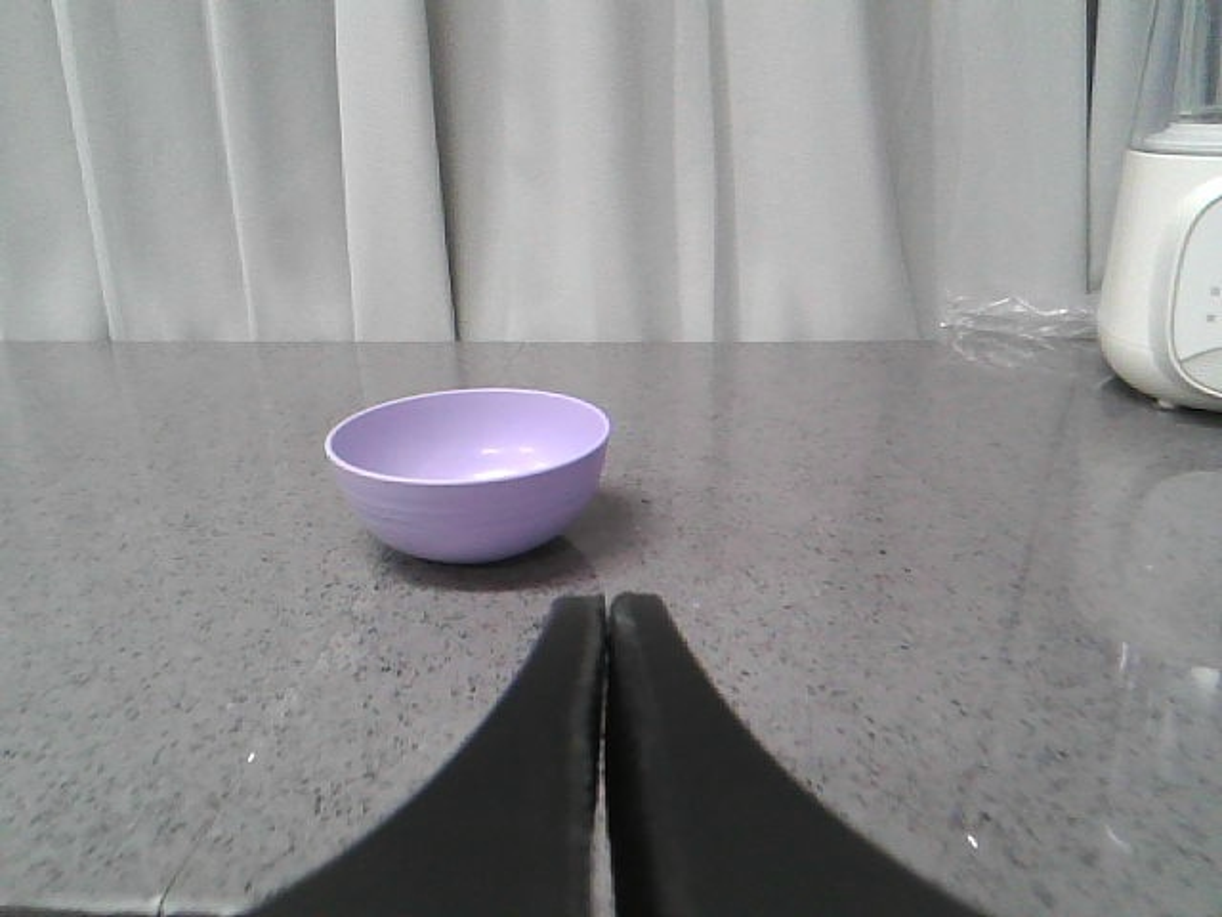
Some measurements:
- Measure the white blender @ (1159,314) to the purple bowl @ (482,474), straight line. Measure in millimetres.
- 431 millimeters
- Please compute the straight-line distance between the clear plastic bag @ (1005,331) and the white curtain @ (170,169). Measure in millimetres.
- 744 millimeters
